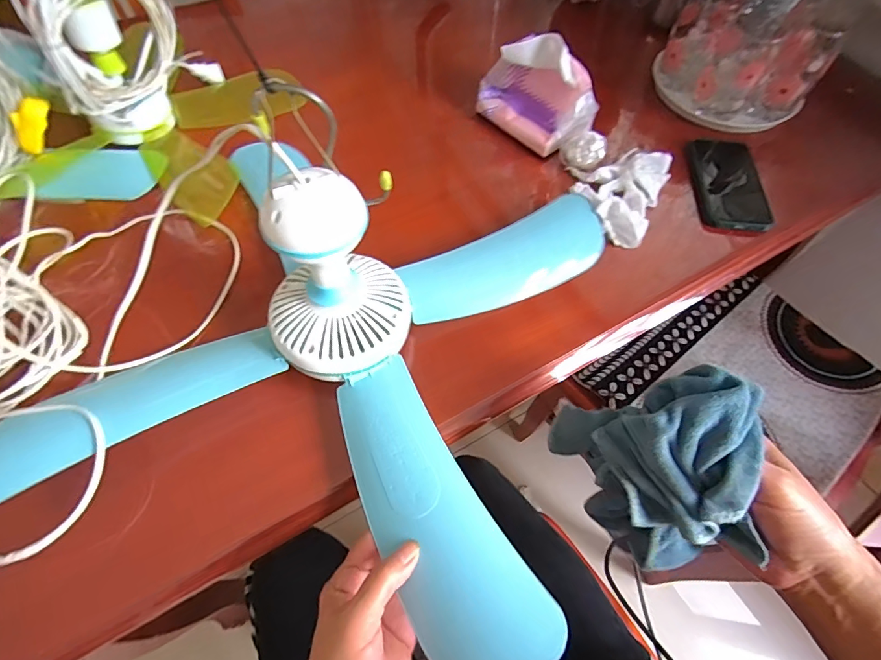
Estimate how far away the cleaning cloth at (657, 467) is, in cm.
28.0
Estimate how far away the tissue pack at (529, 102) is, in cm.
50.8
